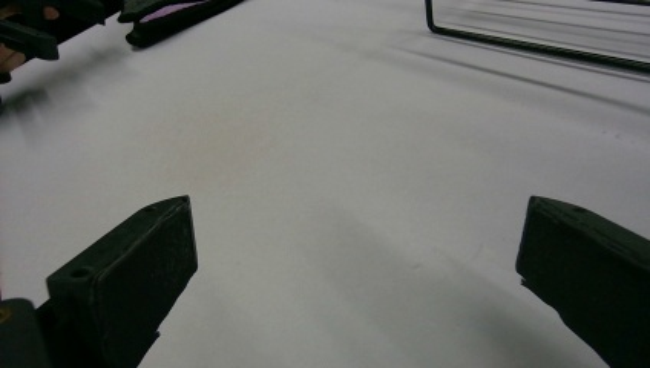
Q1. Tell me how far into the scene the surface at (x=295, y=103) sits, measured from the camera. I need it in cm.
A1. approx. 22.9 cm

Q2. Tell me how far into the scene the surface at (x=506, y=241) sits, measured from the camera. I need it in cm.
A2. approx. 13.0 cm

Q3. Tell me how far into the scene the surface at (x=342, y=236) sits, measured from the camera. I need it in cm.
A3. approx. 15.3 cm

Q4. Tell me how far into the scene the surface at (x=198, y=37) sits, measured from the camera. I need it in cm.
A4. approx. 35.5 cm

